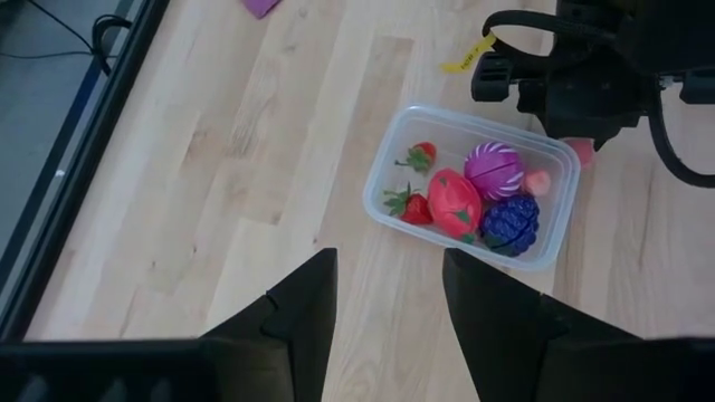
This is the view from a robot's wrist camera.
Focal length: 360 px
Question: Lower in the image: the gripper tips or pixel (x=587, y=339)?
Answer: Pixel (x=587, y=339)

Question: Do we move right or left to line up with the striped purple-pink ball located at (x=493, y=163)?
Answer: Right

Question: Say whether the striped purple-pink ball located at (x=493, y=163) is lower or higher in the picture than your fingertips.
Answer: Higher

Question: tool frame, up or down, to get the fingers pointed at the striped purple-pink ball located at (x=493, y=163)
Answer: Down

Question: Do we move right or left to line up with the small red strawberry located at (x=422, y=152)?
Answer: Right

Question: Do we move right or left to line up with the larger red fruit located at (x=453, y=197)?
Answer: Right

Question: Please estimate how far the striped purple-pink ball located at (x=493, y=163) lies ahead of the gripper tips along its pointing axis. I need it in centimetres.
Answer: ~22.2 centimetres

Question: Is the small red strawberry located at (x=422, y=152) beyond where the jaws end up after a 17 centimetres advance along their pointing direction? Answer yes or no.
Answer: Yes

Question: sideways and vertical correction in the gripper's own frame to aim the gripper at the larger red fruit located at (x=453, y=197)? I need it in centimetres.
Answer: 7.1 centimetres to the right / 4.8 centimetres down

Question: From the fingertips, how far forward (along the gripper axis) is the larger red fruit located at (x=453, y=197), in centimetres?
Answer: ~20.7 centimetres

